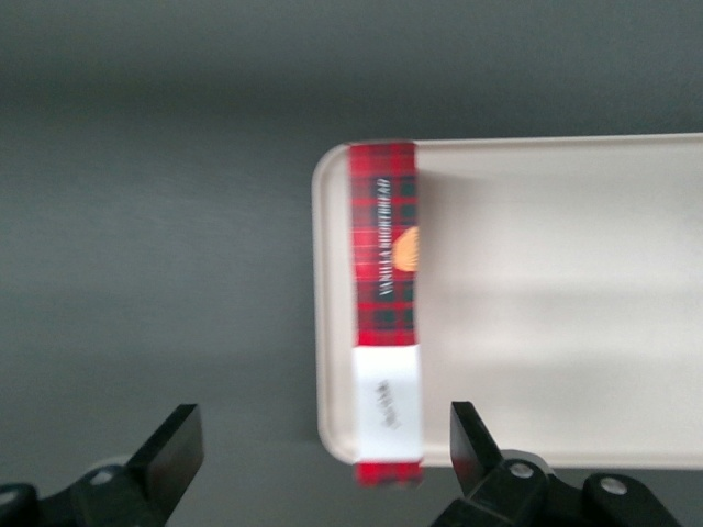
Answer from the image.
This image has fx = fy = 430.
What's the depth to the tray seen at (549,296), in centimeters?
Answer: 34.6 cm.
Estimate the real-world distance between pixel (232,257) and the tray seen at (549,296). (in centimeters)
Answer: 26.6 cm.
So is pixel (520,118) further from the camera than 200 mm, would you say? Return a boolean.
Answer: True
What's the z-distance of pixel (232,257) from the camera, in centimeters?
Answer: 36.3 cm.
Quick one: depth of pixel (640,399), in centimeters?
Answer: 34.7 cm.
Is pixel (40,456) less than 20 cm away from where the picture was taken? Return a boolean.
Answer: False
